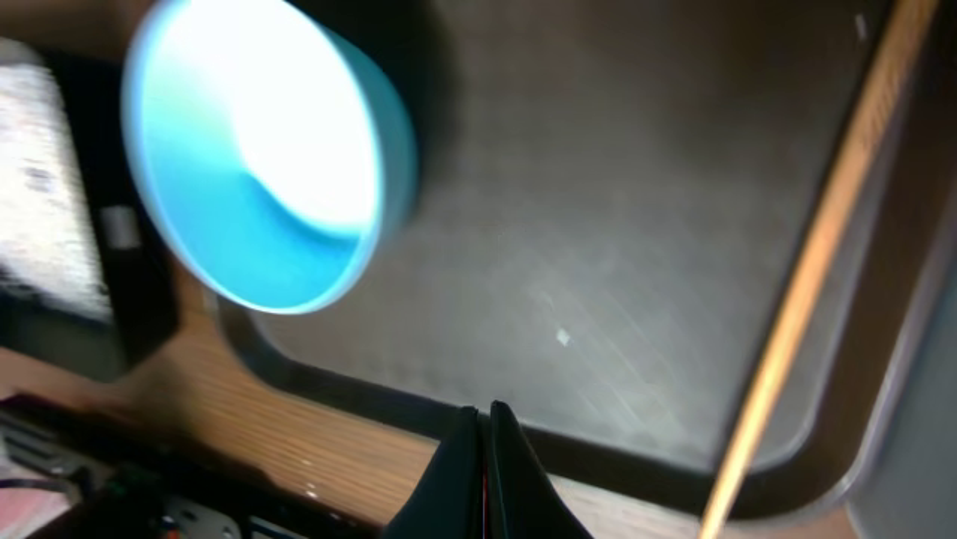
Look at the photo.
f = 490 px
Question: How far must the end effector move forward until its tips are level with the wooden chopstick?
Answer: 0.067 metres

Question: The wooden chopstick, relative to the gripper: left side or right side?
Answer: right

